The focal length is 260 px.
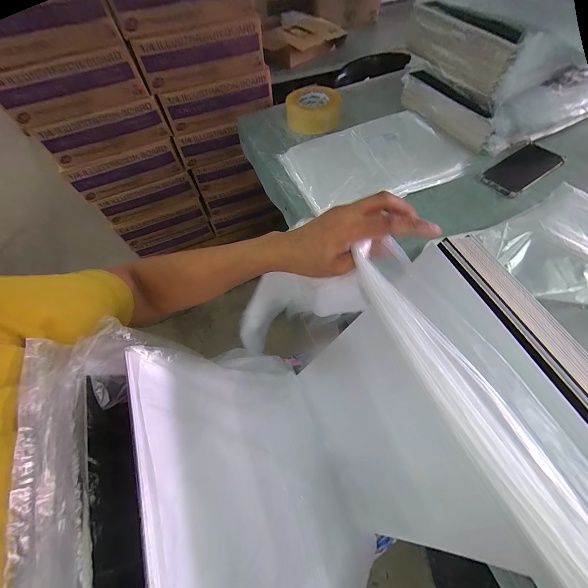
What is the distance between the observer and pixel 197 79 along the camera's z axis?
3.694 ft

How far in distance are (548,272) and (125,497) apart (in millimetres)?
499

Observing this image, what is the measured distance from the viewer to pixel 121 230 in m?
1.28

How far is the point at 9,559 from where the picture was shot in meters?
0.13

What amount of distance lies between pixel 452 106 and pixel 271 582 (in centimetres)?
95.2

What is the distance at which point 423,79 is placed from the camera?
66.2 cm

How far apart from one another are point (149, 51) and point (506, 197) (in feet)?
4.78

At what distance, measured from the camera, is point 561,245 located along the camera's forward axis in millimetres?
303

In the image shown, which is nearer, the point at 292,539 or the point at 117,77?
the point at 292,539

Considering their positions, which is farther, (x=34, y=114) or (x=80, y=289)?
(x=34, y=114)

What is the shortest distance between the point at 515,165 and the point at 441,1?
1.419 feet

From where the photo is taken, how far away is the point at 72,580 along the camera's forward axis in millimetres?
130

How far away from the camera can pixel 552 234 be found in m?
0.31

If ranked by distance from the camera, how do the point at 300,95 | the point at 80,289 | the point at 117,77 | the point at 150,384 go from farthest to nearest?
the point at 117,77 → the point at 300,95 → the point at 80,289 → the point at 150,384

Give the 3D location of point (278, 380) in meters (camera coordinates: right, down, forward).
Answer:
(-0.026, 0.140, 0.415)

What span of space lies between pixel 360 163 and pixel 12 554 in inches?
28.79

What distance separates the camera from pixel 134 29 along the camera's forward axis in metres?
0.98

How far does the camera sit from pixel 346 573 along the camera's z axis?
11.39 inches

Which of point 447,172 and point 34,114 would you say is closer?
point 447,172

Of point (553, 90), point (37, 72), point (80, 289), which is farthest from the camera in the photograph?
point (37, 72)

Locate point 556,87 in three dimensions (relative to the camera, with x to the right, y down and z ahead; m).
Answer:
(0.480, -0.377, 0.469)

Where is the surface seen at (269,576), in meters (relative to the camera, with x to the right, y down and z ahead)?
(-0.020, 0.225, 0.205)

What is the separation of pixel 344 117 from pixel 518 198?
1.550ft
